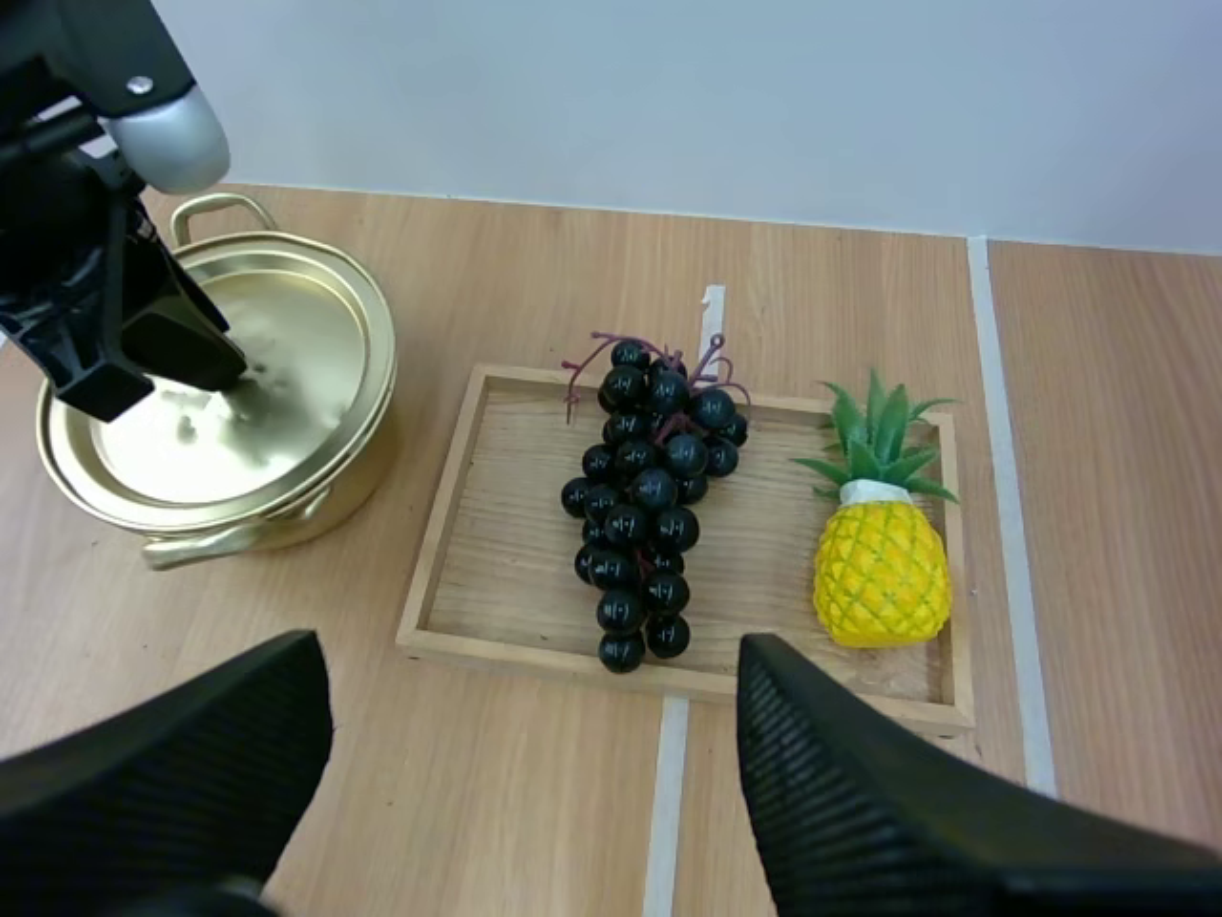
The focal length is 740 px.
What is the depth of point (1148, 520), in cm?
38.2
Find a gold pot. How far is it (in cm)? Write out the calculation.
Pixel: (256, 467)
Edges: (137, 532), (346, 255)
Span in pixels = √((346 − 137)² + (532 − 255)²) = 347 px
Real span ≈ 16.8 cm
Depth = focal length × real span ÷ span in pixels = 740 × 16.8 ÷ 347 = 35.8 cm
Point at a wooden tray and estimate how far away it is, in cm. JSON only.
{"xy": [499, 600], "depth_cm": 36.6}
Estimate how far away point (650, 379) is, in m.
0.36
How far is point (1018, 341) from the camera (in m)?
0.43
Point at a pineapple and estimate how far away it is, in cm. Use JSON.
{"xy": [881, 562], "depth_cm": 30.9}
